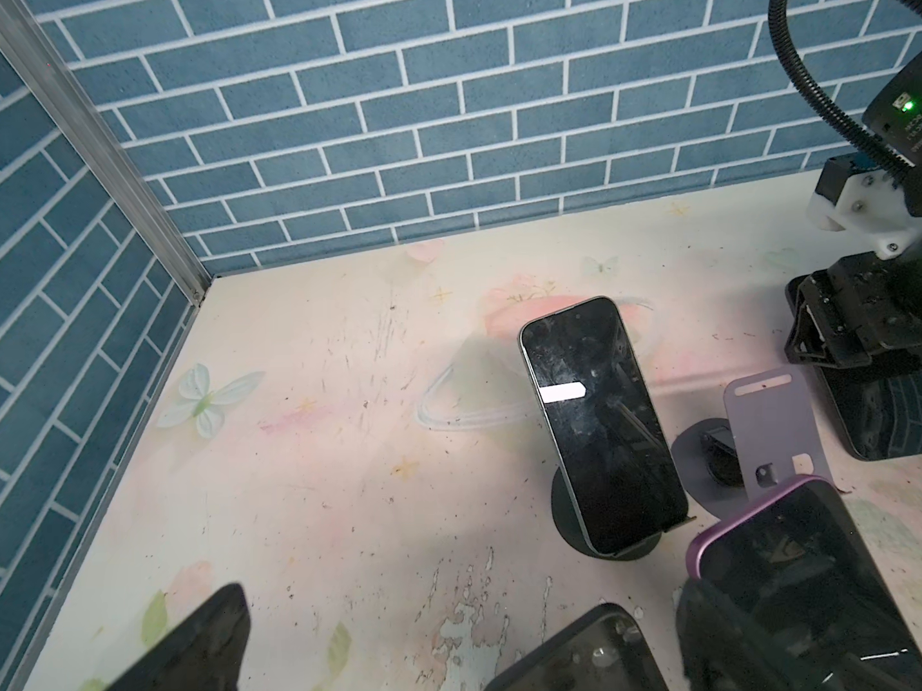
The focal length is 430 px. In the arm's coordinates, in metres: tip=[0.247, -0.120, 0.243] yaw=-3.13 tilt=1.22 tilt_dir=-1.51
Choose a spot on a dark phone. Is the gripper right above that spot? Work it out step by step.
Dark phone: at (581, 659)
Where the gripper would land: below the picture
Error right in the picture ≈ 0.037 m
Error up in the picture ≈ 0.006 m
Picture right, in the arm's axes = (cos(yaw), sin(yaw)) = (cos(-3.13), sin(-3.13)) = (-1.000, -0.012)
Picture up, in the arm's axes = (-sin(yaw), cos(yaw)) = (0.012, -1.000)
Move = error right · picture right + error up · picture up = 0.037 · (-1.000, -0.012) + 0.006 · (0.012, -1.000) = (-0.037, -0.006) m
Goal = tip + move = (0.247, -0.120) + (-0.037, -0.006) = (0.210, -0.126) m
Distance to move = √((-0.037)² + (-0.006)²) = 0.037 m
Lined up (within 0.02 m)? 0.037 ≥ 0.02, so no
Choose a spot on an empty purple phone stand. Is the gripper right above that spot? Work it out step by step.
Empty purple phone stand: at (774, 421)
Where the gripper would land: below the picture
Error right in the picture ≈ 0.196 m
Error up in the picture ≈ 0.136 m
Picture right, in the arm's axes = (cos(yaw), sin(yaw)) = (cos(-3.13), sin(-3.13)) = (-1.000, -0.012)
Picture up, in the arm's axes = (-sin(yaw), cos(yaw)) = (0.012, -1.000)
Move = error right · picture right + error up · picture up = 0.196 · (-1.000, -0.012) + 0.136 · (0.012, -1.000) = (-0.194, -0.138) m
Goal = tip + move = (0.247, -0.120) + (-0.194, -0.138) = (0.053, -0.258) m
Distance to move = √((-0.194)² + (-0.138)²) = 0.238 m
Lined up (within 0.02 m)? 0.238 ≥ 0.02, so no
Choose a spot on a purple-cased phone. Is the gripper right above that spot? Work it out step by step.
Purple-cased phone: at (794, 596)
Where the gripper would land: below the picture
Error right in the picture ≈ 0.126 m
Error up in the picture ≈ 0.024 m
Picture right, in the arm's axes = (cos(yaw), sin(yaw)) = (cos(-3.13), sin(-3.13)) = (-1.000, -0.012)
Picture up, in the arm's axes = (-sin(yaw), cos(yaw)) = (0.012, -1.000)
Move = error right · picture right + error up · picture up = 0.126 · (-1.000, -0.012) + 0.024 · (0.012, -1.000) = (-0.126, -0.026) m
Goal = tip + move = (0.247, -0.120) + (-0.126, -0.026) = (0.121, -0.146) m
Distance to move = √((-0.126)² + (-0.026)²) = 0.129 m
Lined up (within 0.02 m)? 0.129 ≥ 0.02, so no
